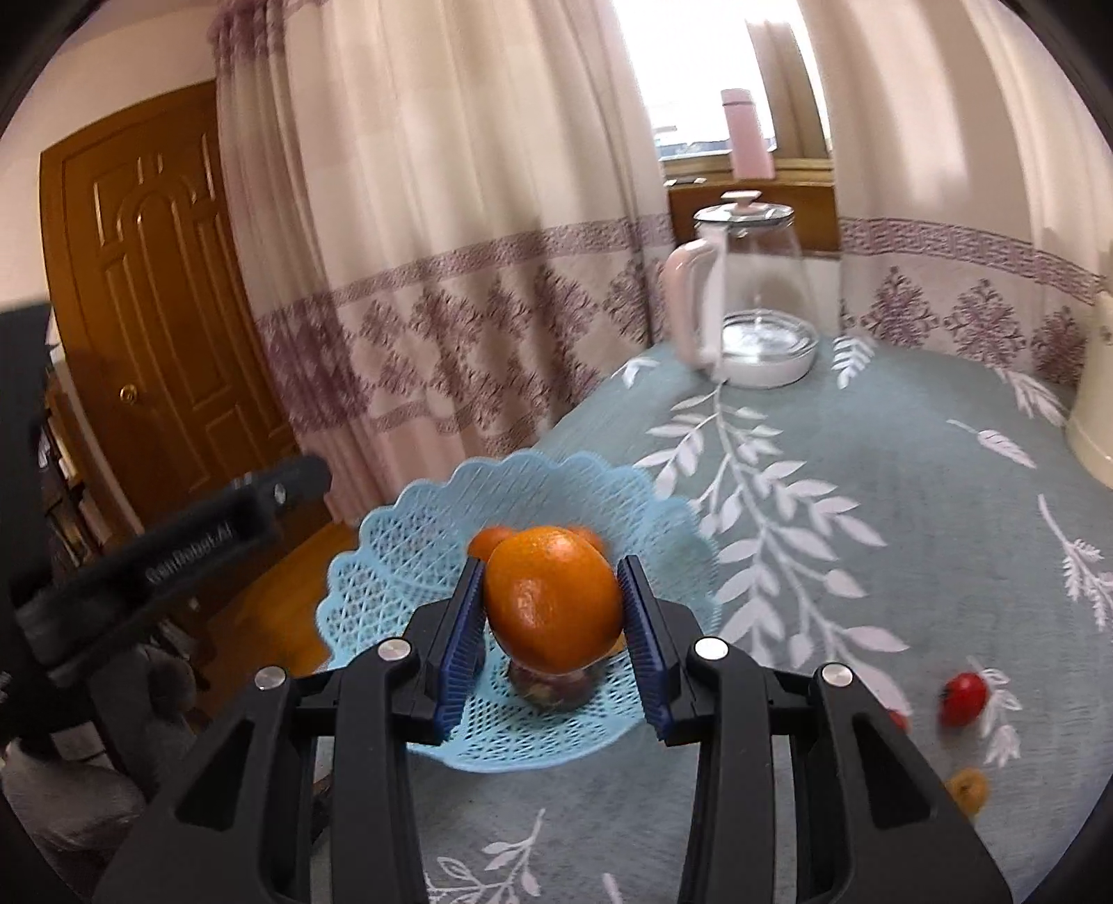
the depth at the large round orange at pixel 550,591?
Looks like 0.102 metres.
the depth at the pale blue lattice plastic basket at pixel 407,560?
Looks like 0.269 metres.
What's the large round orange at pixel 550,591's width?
Probably around 0.035 metres.
